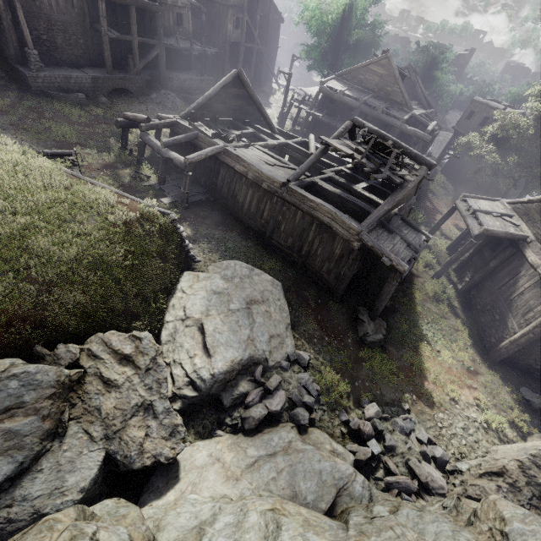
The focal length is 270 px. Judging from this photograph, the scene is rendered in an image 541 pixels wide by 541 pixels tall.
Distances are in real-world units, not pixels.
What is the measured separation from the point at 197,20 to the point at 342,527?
42101 mm

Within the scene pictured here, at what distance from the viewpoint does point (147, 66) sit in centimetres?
2527

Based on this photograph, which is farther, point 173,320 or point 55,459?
point 173,320

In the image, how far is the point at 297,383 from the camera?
9703mm

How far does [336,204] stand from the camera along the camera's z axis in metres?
14.8

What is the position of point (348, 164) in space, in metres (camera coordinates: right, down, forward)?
(5.84, -7.92, 20.19)

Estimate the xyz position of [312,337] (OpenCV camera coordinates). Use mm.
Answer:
(1826, 2933, 11805)

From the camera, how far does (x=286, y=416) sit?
8742mm

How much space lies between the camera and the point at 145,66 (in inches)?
992

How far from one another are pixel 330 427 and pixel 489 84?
87.6 m

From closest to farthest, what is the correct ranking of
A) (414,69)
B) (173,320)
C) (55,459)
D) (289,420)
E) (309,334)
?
(55,459), (289,420), (173,320), (309,334), (414,69)

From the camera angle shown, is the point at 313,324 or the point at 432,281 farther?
the point at 432,281

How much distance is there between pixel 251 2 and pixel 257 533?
146 feet

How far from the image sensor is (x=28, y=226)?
7.66m

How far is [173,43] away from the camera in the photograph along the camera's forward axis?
23.6 metres

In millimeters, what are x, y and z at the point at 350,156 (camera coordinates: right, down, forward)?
(3957, -5632, 13398)

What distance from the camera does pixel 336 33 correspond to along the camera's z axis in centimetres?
3369

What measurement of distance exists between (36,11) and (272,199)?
69.8 feet

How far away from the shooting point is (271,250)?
1515 cm

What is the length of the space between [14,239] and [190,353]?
19.1ft

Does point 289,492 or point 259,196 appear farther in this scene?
point 259,196

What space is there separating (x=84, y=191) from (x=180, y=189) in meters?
7.68

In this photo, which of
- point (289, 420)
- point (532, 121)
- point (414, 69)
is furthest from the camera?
point (414, 69)
